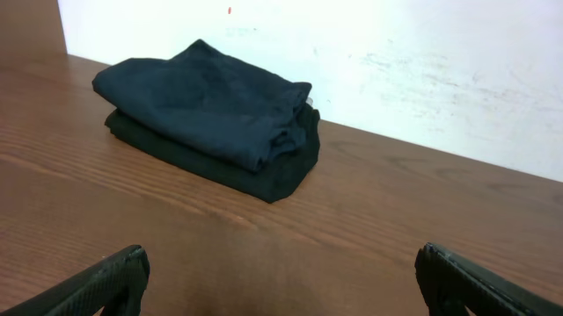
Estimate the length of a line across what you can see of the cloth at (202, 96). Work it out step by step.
True size ≈ 27.6 cm
Opposite edges: (119, 63), (304, 137)
Apparent size = √((304 - 119)² + (137 - 63)²) = 199 px
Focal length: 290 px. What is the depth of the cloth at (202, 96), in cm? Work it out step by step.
Depth = focal length · true size / apparent size = 290 · 27.6 / 199 = 40.2 cm
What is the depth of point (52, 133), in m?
0.388
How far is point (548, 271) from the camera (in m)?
0.371
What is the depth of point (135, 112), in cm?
36.2
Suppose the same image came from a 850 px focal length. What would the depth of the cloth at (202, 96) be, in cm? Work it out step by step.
Depth = focal length · true size / apparent size = 850 · 27.6 / 199 = 117.9 cm
